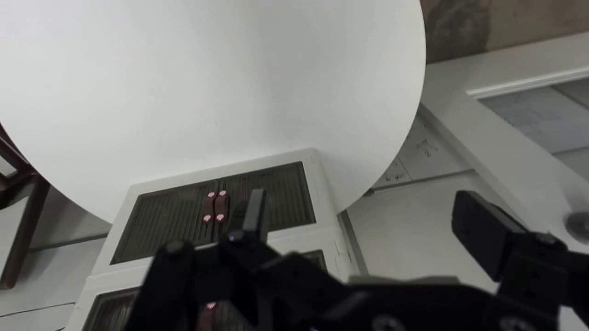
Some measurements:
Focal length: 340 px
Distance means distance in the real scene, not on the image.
Straight-line distance, point (374, 146) to point (50, 63)? Round it. Answer: 0.69 metres
I want to know how far point (219, 53) is from the camera. Round it. Answer: 0.66 metres
Nearer to camera: point (42, 132), or point (83, 19)? Answer: point (83, 19)
Compared with point (50, 63), is point (559, 46) farther from the camera? (Y/N) Answer: Y
Would you say point (374, 146) is behind point (500, 13), depth-wise, from the camera's view? (Y/N) Answer: N
how far between point (83, 19) and point (219, 53)
Round it. Answer: 0.24 metres
distance from point (500, 13) to point (559, 46)? Round it. Answer: 0.29 metres
